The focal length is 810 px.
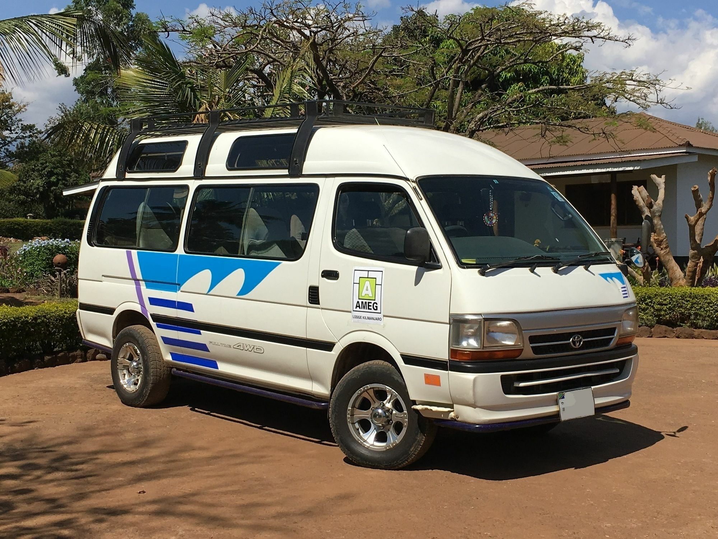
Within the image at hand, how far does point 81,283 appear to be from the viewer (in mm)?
8516

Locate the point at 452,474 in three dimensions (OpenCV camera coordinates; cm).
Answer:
(67, 146, 581)

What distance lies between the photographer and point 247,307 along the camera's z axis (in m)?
6.75

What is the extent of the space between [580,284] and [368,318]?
60.0 inches

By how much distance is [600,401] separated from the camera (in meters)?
5.88

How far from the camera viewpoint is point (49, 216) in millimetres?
43031

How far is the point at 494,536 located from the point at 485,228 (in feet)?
7.25

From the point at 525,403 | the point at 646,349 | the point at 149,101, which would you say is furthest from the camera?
the point at 149,101

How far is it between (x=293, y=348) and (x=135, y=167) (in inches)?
118

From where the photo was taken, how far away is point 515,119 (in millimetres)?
16500

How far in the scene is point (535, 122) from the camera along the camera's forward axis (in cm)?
1598

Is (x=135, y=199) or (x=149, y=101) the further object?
(x=149, y=101)

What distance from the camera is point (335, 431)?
19.9ft

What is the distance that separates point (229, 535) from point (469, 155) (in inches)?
134

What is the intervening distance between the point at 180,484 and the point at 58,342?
17.9ft

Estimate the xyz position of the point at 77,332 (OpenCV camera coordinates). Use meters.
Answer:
(-3.67, 0.82, 10.58)

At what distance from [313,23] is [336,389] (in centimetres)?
1086

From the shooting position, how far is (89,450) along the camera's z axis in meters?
6.48

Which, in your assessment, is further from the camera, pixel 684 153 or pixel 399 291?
pixel 684 153

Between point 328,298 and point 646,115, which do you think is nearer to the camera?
point 328,298

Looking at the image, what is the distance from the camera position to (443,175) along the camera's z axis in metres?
6.03

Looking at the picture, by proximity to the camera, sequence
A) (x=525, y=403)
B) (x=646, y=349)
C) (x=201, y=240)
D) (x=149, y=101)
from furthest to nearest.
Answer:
1. (x=149, y=101)
2. (x=646, y=349)
3. (x=201, y=240)
4. (x=525, y=403)

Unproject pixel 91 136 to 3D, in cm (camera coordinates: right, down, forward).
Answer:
(-465, -231, 1412)
